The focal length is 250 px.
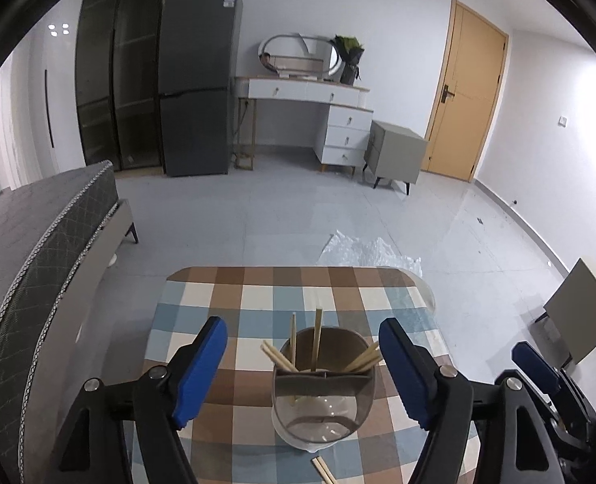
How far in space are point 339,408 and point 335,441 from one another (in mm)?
42

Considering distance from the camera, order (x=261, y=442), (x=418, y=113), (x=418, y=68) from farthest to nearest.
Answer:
(x=418, y=113) > (x=418, y=68) > (x=261, y=442)

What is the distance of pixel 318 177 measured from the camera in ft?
6.10

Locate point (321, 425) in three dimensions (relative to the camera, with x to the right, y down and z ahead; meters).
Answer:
(0.026, 0.205, 0.224)

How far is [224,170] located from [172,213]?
58.2 cm

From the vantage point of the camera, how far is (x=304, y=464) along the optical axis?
0.812ft

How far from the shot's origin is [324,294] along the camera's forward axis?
51.3cm

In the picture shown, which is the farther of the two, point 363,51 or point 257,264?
point 363,51

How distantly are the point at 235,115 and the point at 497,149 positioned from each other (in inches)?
112.63

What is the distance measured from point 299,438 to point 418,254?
1233 mm

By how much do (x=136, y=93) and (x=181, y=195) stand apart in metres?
0.89

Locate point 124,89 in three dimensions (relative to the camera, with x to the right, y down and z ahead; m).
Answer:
(-1.235, -1.118, 1.213)

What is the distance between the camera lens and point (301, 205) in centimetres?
149.4

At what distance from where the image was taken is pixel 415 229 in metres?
1.44

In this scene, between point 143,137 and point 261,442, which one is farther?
point 143,137

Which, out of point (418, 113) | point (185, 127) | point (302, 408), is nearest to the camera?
point (302, 408)

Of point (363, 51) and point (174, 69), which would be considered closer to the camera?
point (174, 69)

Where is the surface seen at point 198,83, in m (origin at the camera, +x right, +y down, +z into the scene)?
(-0.628, -1.014, 1.259)

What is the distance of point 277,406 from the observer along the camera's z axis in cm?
22.1

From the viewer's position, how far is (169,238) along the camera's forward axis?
1.13 m

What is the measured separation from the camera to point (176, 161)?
62.24 inches

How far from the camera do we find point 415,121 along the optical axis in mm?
2076

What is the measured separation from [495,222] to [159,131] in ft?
9.51
